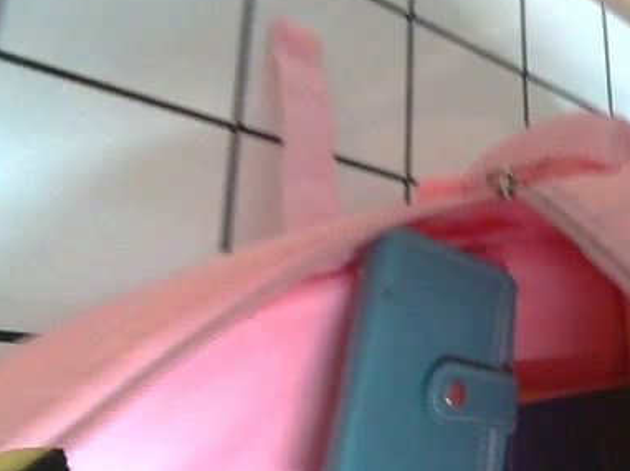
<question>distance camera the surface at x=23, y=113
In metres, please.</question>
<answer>0.248 m.</answer>
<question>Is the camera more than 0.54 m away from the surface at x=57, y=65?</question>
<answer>Nope.</answer>
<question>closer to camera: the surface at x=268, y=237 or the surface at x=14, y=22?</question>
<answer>The surface at x=14, y=22.</answer>
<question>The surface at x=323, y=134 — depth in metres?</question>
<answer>0.320 m.</answer>
